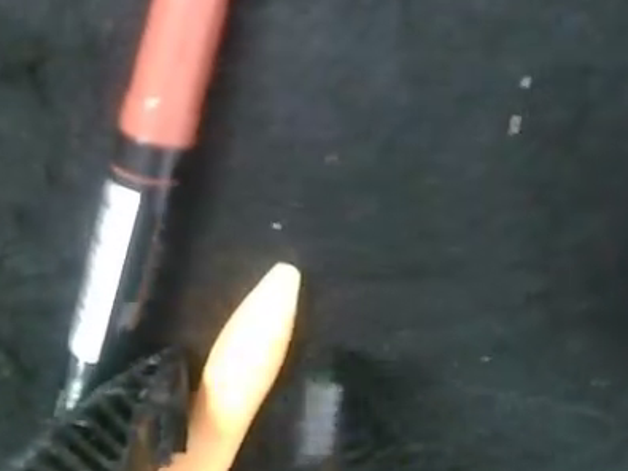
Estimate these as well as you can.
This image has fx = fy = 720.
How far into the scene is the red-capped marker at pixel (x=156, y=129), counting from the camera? 4.1 inches.
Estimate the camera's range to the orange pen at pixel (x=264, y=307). 4.5 inches.
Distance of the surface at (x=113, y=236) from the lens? 4.3 inches.
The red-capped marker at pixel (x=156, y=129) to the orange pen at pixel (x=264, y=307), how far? 1.3 inches.
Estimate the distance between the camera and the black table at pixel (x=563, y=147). 4.3 inches.
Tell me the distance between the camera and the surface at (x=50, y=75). 4.1 inches.
